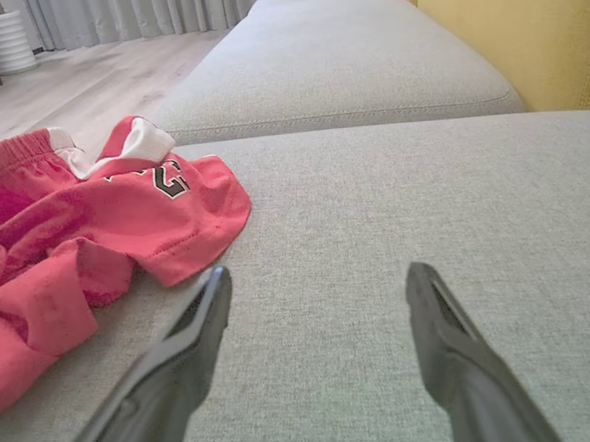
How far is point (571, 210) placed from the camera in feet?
0.84

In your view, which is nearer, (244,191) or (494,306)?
(494,306)

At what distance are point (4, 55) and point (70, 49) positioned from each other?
0.78m

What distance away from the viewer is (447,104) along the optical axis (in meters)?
0.58

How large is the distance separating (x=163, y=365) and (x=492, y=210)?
23.7cm

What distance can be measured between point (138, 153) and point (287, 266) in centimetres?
10.9

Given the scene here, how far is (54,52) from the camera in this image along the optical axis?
3504mm

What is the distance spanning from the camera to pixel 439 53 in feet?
2.35

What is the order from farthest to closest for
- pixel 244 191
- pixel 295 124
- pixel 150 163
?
pixel 295 124 > pixel 244 191 > pixel 150 163

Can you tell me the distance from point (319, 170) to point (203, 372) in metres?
0.26

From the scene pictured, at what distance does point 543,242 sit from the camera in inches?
9.12

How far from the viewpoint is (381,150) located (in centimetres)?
35.7

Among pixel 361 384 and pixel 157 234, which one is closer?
pixel 361 384

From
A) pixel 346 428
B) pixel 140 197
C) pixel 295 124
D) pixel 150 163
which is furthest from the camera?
pixel 295 124

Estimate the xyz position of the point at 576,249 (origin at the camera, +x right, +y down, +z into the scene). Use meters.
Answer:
(0.152, 0.015, 0.225)

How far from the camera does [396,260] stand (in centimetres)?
23.2

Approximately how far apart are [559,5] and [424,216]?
46.0 cm

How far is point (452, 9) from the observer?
3.322 feet

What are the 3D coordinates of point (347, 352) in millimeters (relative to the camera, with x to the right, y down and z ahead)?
(23, 58, 187)

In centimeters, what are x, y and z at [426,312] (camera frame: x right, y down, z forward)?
(2.7, 1.9, 8.8)

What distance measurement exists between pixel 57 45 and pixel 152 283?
4.16m

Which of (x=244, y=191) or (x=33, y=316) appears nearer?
(x=33, y=316)

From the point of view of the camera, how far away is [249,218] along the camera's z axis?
0.928 ft
